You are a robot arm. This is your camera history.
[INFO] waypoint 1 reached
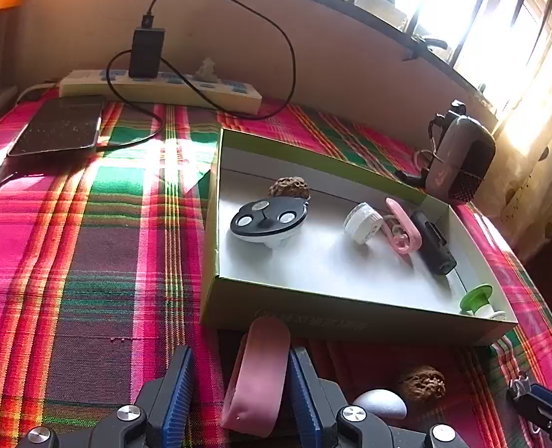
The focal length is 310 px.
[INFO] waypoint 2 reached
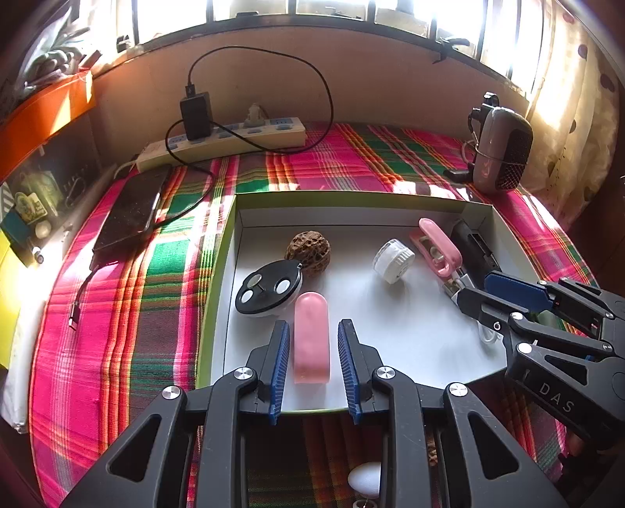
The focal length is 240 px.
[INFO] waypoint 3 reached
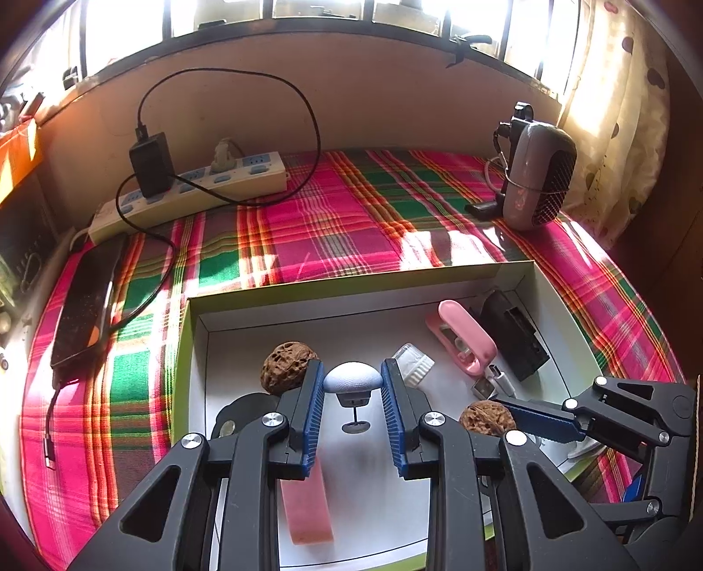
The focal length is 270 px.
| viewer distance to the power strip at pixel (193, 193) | 23.3 cm |
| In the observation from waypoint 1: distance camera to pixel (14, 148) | 16.9 cm |
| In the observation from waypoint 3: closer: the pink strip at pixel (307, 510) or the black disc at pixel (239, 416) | the pink strip |
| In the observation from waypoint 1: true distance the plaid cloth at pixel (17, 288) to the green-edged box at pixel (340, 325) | 16.0 cm |
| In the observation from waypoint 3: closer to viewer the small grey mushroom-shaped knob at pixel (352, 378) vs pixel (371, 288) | the small grey mushroom-shaped knob at pixel (352, 378) |
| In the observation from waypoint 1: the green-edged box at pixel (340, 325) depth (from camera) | 13.9 cm |
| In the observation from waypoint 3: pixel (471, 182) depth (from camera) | 34.4 cm |
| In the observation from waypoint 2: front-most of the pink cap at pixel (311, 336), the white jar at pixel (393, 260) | the pink cap |
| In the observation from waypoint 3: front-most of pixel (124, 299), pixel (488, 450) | pixel (488, 450) |
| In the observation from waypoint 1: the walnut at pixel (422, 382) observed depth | 12.4 cm |
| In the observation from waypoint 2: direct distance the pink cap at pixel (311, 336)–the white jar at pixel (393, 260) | 7.4 cm |
